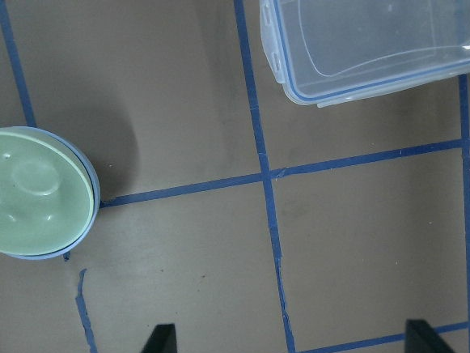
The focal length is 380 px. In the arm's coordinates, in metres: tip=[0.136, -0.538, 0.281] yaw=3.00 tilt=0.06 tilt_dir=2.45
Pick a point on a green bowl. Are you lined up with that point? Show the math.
Green bowl: at (45, 184)
Going straight down, the gripper lands at: (259, 209)
Gap right in the image ≈ -0.234 m
Gap up in the image ≈ 0.038 m
Image right, in the arm's axes = (cos(yaw), sin(yaw)) = (cos(3.00), sin(3.00)) = (-0.990, 0.141)
Image up, in the arm's axes = (-sin(yaw), cos(yaw)) = (-0.141, -0.990)
Move = gap right × image right + gap up × image up = -0.234 × (-0.990, 0.141) + 0.038 × (-0.141, -0.990) = (0.226, -0.071) m
New position = tip + move = (0.136, -0.538) + (0.226, -0.071) = (0.362, -0.609) m
Distance to move = √(0.226² + (-0.071)²) = 0.237 m
Lined up (within 0.02 m)? 0.237 ≥ 0.02, so no
